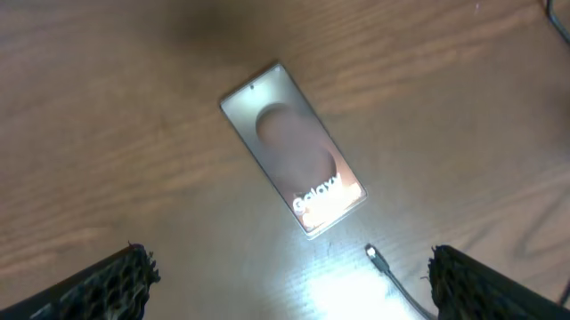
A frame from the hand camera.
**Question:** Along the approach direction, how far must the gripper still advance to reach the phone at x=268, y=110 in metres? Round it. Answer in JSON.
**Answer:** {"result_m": 0.22}

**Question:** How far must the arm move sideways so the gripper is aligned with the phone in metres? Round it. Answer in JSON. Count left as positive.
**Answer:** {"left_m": 0.02}

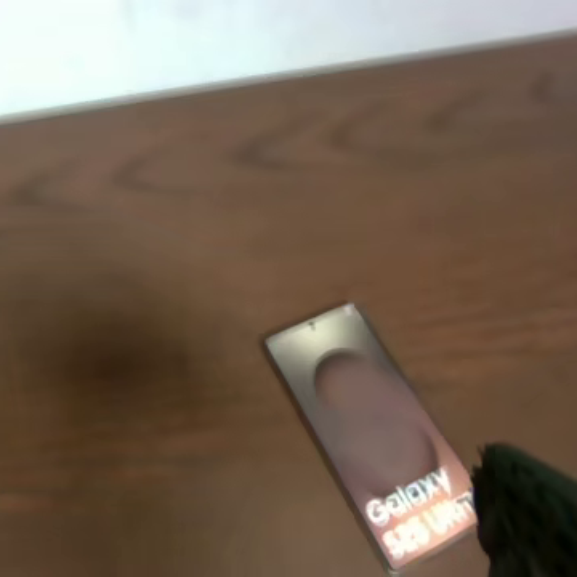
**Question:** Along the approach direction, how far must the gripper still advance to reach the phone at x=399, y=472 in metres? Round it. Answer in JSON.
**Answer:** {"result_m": 0.17}

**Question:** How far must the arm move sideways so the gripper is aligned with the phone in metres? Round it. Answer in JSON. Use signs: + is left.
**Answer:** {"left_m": -0.11}

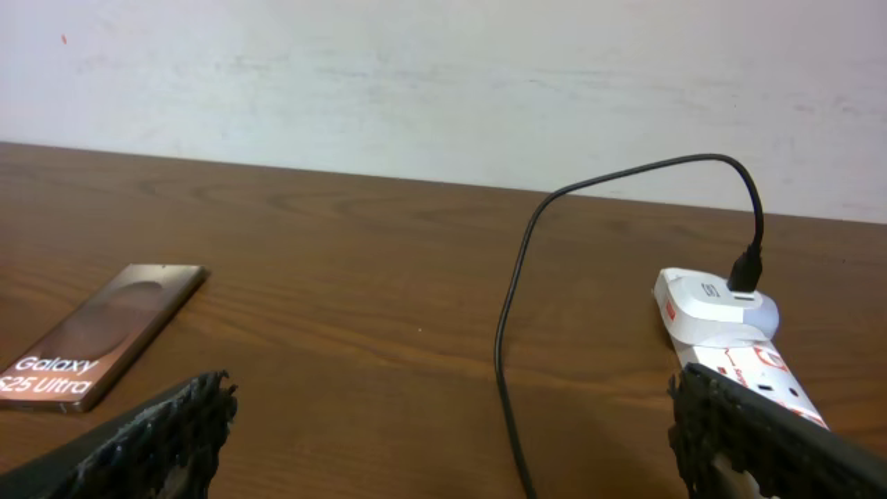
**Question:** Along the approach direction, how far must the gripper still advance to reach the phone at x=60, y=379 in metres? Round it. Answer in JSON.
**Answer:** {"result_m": 0.16}

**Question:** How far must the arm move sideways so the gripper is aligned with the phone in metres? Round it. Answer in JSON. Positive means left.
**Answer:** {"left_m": 0.26}

